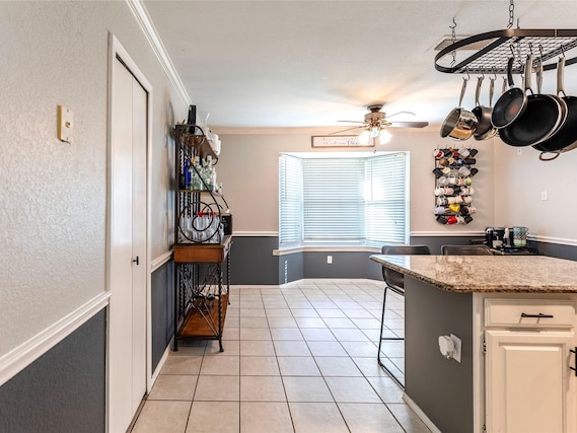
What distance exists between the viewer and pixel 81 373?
46.7 inches

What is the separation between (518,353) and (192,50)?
2727 millimetres

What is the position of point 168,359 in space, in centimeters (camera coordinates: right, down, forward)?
(-97, 116, 248)

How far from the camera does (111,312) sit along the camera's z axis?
1437 millimetres

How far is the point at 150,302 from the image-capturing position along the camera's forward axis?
2.06 meters

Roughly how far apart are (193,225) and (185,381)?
3.90 ft

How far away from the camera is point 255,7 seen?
1.87 meters

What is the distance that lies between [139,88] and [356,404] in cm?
239

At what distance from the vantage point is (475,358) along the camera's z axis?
140 centimetres

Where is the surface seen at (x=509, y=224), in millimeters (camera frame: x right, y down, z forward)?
(3126, 115, 4524)

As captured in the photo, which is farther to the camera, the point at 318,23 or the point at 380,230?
the point at 380,230

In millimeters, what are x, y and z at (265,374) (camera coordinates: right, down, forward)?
(-175, 1163, 2276)

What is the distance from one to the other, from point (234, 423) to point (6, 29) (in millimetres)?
1974

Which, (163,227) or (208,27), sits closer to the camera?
(208,27)

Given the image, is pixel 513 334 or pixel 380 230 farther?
pixel 380 230

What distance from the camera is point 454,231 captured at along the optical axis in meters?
4.78

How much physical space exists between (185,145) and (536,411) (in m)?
2.93

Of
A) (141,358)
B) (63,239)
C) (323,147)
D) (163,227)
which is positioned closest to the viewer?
(63,239)

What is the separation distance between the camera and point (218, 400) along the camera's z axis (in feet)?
6.44

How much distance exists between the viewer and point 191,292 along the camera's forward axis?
3.46 meters

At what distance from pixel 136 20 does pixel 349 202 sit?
4090 millimetres

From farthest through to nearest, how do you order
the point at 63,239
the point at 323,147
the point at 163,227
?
the point at 323,147, the point at 163,227, the point at 63,239

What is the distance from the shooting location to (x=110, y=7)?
4.68ft
